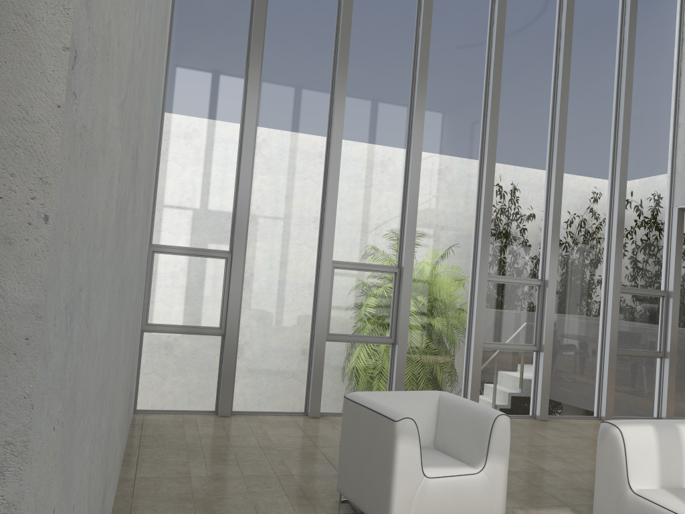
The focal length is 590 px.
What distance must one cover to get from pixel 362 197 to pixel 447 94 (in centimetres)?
157

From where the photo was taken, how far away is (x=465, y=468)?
346cm

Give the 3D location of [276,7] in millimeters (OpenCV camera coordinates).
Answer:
(-685, -2598, 6167)

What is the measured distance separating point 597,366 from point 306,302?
3732 mm

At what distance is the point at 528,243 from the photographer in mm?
6986

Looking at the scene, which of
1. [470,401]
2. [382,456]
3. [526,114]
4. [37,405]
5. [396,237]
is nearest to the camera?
[37,405]

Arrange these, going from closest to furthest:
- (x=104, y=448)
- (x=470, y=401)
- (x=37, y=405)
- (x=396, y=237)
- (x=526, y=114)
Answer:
(x=37, y=405) → (x=104, y=448) → (x=470, y=401) → (x=396, y=237) → (x=526, y=114)

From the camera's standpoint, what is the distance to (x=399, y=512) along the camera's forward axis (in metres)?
3.19

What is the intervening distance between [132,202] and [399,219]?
4.18 m

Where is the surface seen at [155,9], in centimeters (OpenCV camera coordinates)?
(-97, -128, 308)

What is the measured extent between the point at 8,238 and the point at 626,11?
8.25 metres

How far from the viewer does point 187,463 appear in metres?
4.32

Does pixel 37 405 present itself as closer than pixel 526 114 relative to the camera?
Yes

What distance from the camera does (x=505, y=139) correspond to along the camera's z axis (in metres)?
6.92

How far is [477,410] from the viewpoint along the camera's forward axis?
366cm

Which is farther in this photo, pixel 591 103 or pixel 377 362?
pixel 591 103

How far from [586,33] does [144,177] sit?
6002 millimetres

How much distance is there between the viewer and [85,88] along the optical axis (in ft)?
3.47

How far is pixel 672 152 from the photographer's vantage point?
762 cm

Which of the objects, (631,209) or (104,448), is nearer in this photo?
(104,448)

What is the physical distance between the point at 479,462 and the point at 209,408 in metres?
3.22

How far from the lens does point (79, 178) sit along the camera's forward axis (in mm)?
1094

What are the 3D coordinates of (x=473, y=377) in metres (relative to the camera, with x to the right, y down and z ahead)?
(1.47, 1.34, 6.62)
